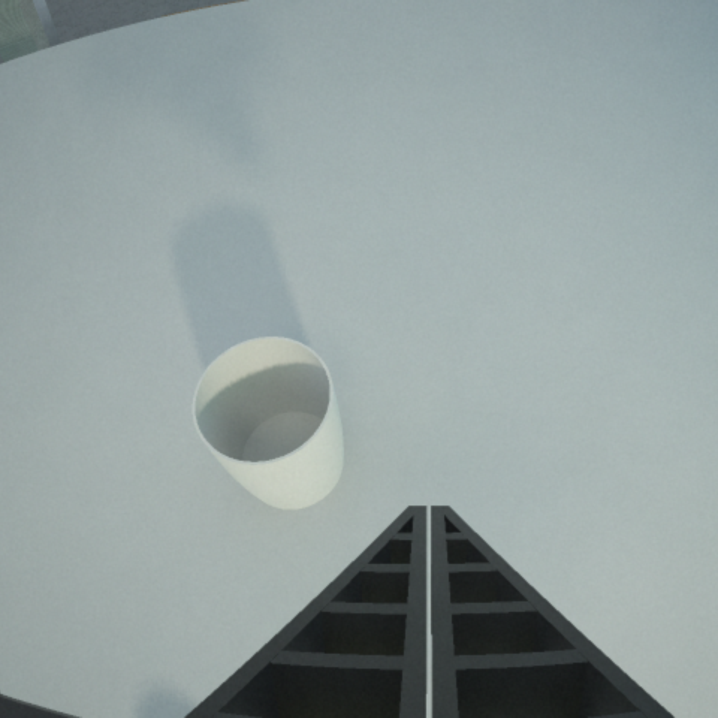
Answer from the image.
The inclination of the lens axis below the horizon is 57°.
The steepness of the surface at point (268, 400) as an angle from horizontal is 85°.
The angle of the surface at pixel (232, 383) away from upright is 1°.
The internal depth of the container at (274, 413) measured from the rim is 6.3 cm.
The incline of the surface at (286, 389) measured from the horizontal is 86°.
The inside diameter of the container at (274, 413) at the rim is 5.9 cm.
